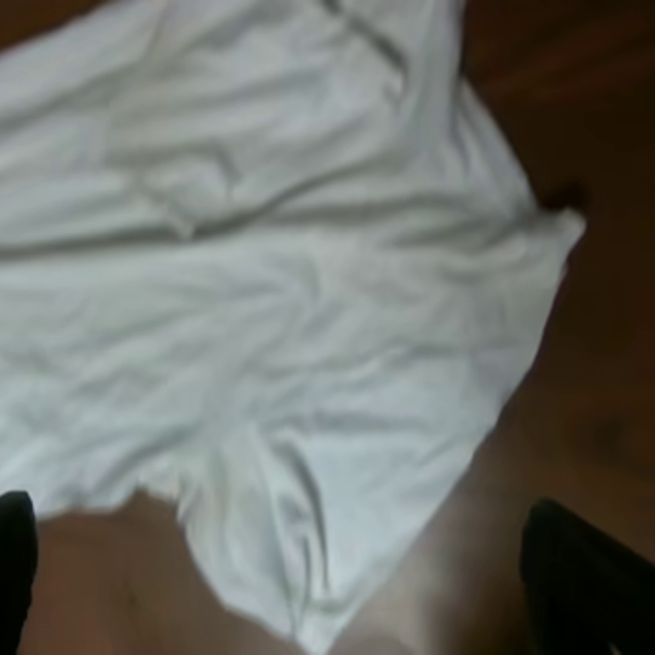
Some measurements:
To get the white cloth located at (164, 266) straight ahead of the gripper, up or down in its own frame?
down
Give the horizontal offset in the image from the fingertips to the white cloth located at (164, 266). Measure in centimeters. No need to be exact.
8 centimeters left
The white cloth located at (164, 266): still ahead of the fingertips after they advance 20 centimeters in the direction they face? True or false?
true
